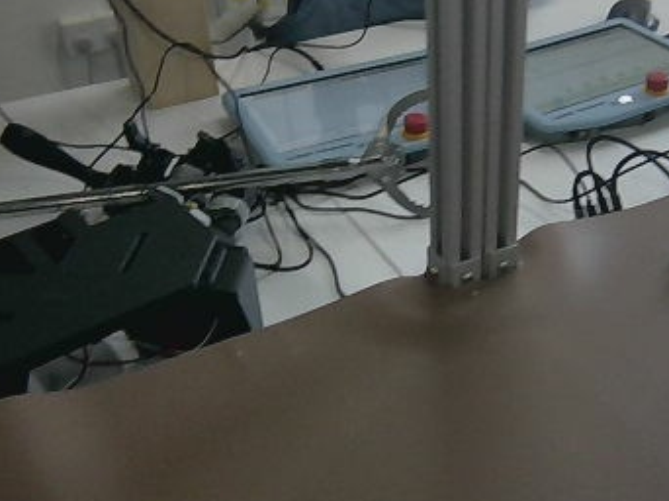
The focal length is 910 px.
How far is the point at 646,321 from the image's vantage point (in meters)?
0.641

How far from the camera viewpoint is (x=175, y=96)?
1173 mm

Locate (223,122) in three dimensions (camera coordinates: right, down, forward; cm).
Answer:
(-13.5, -15.8, 113.4)

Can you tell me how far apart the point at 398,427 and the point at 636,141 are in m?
0.626

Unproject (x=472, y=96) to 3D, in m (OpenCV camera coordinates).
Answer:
(0.090, -0.100, 0.590)

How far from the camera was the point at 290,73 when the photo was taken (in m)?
1.225

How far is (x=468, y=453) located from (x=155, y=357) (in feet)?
0.970

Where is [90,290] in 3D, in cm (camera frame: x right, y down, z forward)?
(-17.4, 2.9, 67.1)

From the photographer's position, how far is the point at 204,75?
1.174 meters

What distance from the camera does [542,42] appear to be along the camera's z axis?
4.034ft

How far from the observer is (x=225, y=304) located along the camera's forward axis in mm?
688

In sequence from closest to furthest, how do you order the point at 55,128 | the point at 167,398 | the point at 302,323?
the point at 167,398
the point at 302,323
the point at 55,128

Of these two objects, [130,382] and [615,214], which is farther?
[615,214]

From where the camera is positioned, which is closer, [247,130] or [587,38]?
[247,130]

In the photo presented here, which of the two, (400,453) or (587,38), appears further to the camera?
(587,38)

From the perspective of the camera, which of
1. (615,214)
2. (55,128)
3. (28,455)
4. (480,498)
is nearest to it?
(480,498)

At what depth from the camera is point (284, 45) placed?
1288 mm

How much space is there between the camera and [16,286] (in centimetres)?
68.2

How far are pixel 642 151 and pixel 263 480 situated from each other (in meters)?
0.655

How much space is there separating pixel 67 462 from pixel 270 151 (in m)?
0.514

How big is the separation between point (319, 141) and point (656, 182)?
0.377 m

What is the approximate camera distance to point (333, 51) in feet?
4.247

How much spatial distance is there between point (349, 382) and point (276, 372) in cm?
5.1
